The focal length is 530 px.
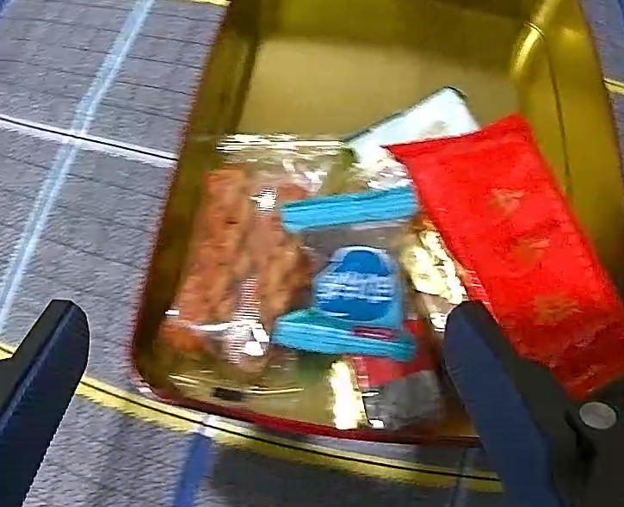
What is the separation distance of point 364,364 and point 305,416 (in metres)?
0.026

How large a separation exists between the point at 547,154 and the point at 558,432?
0.679 ft

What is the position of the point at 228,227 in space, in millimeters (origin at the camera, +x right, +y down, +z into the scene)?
(-29, -9, 182)

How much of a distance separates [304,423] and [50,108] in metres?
0.202

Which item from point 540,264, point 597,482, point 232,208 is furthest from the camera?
point 232,208

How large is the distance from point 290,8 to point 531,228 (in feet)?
0.619

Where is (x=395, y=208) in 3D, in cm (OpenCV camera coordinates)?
(2.7, -1.4, 17.2)

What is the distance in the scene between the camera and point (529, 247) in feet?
0.540

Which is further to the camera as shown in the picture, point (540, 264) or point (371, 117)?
point (371, 117)

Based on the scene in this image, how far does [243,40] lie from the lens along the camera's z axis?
9.70 inches

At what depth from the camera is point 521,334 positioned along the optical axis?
154mm

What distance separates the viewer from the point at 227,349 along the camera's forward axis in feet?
0.554

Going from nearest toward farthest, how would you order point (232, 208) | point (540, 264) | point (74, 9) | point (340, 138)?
point (540, 264) < point (232, 208) < point (340, 138) < point (74, 9)

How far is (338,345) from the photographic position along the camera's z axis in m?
0.167

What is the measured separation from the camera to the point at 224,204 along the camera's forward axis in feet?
0.609

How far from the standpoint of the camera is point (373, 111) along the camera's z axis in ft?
0.832

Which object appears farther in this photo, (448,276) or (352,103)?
(352,103)

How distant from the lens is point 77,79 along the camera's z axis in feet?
0.820

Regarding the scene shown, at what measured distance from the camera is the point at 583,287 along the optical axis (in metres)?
0.160

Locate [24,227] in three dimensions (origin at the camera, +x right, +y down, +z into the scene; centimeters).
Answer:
(-13.2, -0.8, 22.0)

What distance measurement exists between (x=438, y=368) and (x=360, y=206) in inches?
2.38

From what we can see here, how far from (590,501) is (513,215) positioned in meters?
0.121
